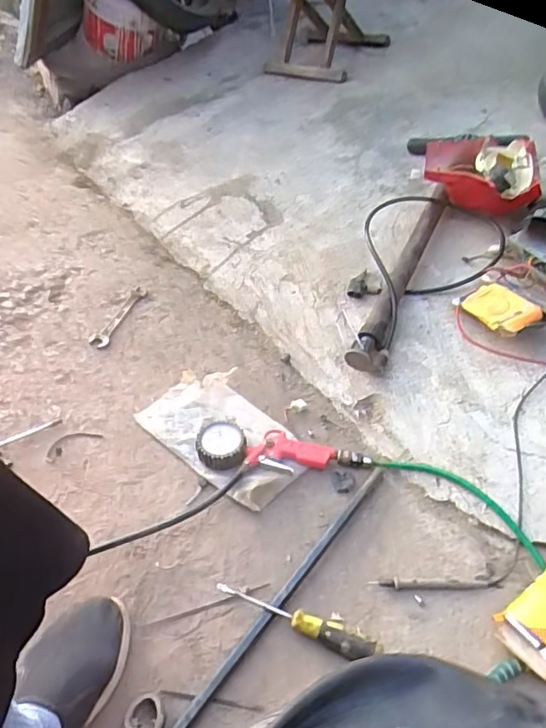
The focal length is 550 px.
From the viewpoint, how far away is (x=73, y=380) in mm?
938

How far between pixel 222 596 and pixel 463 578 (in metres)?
0.301

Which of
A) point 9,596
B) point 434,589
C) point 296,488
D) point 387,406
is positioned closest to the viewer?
point 9,596

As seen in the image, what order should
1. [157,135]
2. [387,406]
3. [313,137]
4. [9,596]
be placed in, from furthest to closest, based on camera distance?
1. [157,135]
2. [313,137]
3. [387,406]
4. [9,596]

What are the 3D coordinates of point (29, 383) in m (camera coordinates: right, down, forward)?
(-0.417, 0.034, 0.931)

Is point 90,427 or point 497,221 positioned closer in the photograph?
point 90,427

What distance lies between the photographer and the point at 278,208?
1.310 m

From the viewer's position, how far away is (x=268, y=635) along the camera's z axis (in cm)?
62.7

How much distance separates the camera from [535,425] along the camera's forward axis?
2.523ft

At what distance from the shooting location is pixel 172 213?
53.04 inches

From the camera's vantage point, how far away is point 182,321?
3.487 ft

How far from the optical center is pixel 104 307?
108.1cm

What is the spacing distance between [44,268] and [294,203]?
584 millimetres

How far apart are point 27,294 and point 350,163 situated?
871mm

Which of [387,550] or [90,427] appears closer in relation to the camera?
[387,550]

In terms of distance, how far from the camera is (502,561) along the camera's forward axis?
0.697 metres

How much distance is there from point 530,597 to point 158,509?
474 mm

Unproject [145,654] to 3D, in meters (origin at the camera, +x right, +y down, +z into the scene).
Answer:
(-0.146, 0.332, 0.625)

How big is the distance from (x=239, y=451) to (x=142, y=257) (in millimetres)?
623

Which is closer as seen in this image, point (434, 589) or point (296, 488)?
point (434, 589)

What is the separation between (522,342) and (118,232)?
91.3 cm

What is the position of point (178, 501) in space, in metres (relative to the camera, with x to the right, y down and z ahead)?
(-0.132, 0.193, 0.764)

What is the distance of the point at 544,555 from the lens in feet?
2.283
